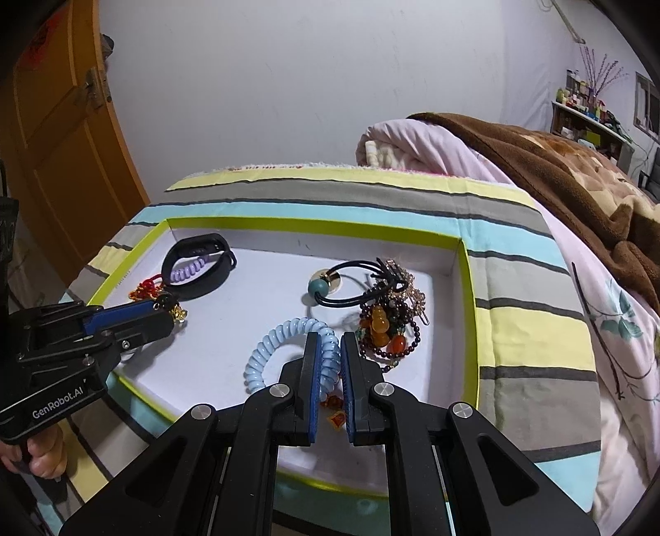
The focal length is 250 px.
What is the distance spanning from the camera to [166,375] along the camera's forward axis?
135 millimetres

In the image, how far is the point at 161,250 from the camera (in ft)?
0.738

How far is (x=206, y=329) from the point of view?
0.160m

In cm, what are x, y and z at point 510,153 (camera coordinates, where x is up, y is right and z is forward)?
(24.5, 36.0, 36.3)

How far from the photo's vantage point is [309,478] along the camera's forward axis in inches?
2.83

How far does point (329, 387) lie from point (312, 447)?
34mm

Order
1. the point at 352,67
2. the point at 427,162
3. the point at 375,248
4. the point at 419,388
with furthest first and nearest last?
1. the point at 352,67
2. the point at 427,162
3. the point at 375,248
4. the point at 419,388

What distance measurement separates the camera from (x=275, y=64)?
811mm

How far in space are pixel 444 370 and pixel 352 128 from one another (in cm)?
126.0

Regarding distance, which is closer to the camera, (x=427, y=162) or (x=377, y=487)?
(x=377, y=487)

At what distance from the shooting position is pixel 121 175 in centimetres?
67.6

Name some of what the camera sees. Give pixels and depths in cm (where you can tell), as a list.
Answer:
- orange door (61,144)
- teal bead (326,289): 16.0 cm
- light blue coil tie (280,346)
- black fitness band (198,263)

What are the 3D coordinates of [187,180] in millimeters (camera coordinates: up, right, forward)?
(177, -260, 393)

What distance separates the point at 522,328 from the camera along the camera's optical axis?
0.126m

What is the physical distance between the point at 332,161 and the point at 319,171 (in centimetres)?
101.0

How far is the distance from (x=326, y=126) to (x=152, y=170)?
3.085 feet

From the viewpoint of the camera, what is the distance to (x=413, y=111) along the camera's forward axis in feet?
3.508

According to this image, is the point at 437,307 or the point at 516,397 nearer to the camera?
the point at 516,397
